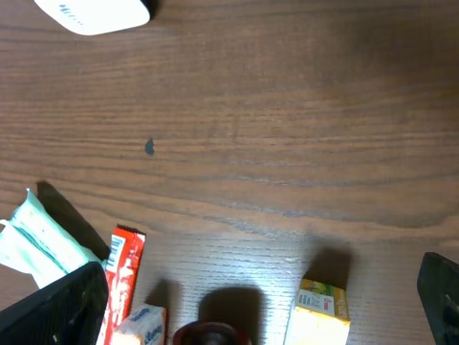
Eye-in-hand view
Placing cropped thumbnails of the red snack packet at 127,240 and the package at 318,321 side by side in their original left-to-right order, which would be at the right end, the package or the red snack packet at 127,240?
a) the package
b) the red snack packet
a
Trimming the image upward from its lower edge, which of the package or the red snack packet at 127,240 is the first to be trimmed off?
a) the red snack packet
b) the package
b
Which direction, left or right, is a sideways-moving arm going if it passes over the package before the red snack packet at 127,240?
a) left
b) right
a
